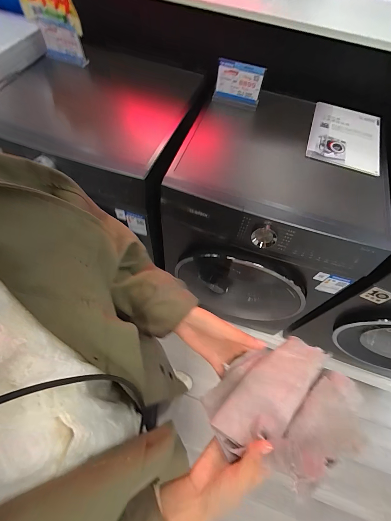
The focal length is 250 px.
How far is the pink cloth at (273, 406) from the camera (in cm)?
29.7
